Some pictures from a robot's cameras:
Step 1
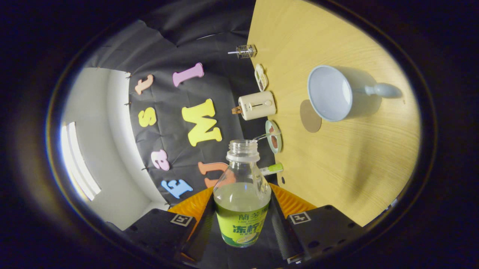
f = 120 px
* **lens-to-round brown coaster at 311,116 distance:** 31.9 cm.
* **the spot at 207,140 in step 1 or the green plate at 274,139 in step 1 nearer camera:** The green plate at 274,139 in step 1.
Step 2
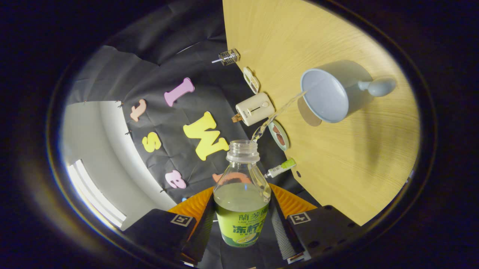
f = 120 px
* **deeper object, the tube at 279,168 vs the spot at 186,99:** The spot at 186,99.
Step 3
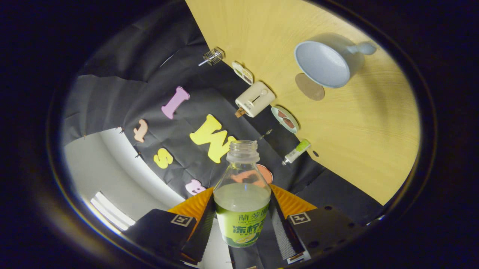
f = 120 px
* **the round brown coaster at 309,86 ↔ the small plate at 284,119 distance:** 38.2 cm.
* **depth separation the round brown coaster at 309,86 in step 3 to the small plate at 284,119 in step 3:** 37.5 cm.
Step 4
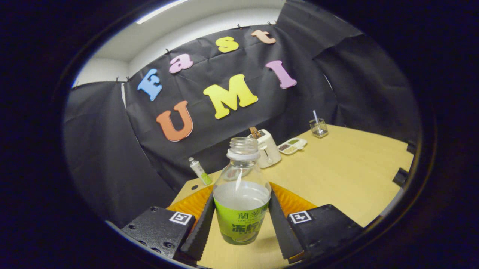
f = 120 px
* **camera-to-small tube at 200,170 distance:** 62.8 cm.
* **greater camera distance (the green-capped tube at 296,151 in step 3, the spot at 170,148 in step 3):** The spot at 170,148 in step 3.
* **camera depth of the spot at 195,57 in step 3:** 68.2 cm.
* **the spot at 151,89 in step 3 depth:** 76.4 cm.
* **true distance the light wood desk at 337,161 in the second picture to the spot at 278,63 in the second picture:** 39.5 cm.
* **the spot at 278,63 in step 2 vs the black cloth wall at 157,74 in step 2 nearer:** The spot at 278,63 in step 2.
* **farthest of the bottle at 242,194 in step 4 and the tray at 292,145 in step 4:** The tray.
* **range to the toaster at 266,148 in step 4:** 54.8 cm.
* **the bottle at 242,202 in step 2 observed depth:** 9.2 cm.
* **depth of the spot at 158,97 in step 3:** 79.8 cm.
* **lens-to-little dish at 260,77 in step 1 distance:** 61.4 cm.
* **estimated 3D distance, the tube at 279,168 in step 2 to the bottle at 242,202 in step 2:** 65.3 cm.
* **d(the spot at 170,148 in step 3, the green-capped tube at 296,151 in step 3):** 101.0 cm.
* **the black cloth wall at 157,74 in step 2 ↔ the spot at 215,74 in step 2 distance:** 60.0 cm.
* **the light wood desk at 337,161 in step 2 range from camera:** 26.8 cm.
